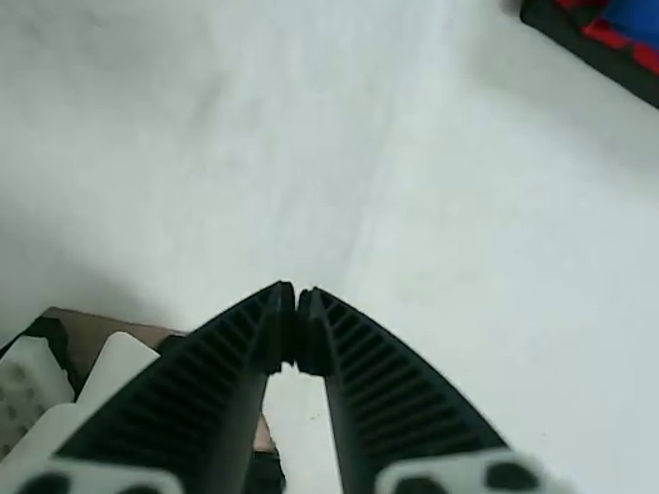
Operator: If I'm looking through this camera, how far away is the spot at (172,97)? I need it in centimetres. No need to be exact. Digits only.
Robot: 20
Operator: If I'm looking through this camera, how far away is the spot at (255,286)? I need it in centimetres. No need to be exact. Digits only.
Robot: 22
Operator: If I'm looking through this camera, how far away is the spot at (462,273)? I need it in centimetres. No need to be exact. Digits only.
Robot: 23
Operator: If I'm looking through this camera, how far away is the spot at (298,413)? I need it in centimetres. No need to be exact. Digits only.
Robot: 24
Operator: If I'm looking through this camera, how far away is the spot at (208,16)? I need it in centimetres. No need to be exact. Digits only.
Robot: 19
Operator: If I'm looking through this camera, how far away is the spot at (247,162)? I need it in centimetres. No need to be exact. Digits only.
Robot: 21
